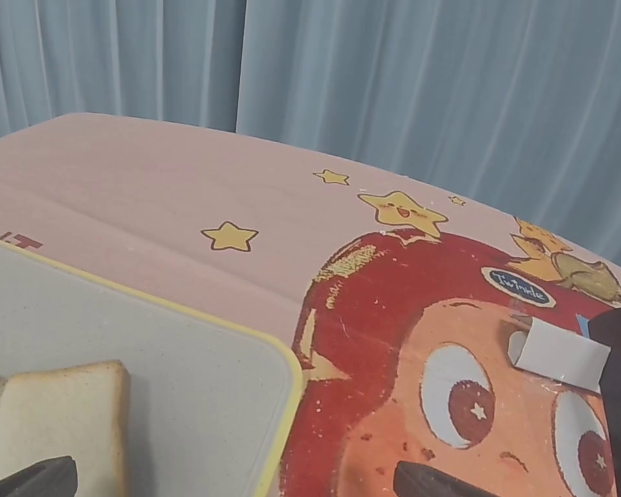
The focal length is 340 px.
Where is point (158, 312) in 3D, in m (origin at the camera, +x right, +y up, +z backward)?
(-0.073, -0.030, -0.152)

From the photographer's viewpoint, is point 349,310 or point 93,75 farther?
point 93,75

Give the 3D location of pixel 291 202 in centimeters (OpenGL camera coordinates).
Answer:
(-1.5, 3.8, -28.3)

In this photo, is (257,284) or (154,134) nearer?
(257,284)

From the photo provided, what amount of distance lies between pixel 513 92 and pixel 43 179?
0.89 m

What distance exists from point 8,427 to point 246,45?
2.939ft

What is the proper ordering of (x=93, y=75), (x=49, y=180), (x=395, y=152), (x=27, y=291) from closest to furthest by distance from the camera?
(x=27, y=291), (x=49, y=180), (x=395, y=152), (x=93, y=75)

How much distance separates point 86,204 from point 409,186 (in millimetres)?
317

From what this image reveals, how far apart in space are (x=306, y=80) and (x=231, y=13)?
26.0cm

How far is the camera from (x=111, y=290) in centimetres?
15.6

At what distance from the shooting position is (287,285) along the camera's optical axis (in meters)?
0.19

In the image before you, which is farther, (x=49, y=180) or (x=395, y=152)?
(x=395, y=152)

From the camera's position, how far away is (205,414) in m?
0.11

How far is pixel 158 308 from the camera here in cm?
15.4

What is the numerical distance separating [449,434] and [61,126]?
1.861 feet

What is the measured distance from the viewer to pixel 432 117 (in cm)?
79.6

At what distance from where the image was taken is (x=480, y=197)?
848mm

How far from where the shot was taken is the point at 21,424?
81 millimetres

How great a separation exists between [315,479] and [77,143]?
424 mm

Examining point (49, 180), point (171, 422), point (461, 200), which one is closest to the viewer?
point (171, 422)

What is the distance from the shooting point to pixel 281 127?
911mm

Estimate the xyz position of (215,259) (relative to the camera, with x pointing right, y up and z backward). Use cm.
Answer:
(-5.7, -0.6, -20.0)

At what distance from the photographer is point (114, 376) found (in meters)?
0.11
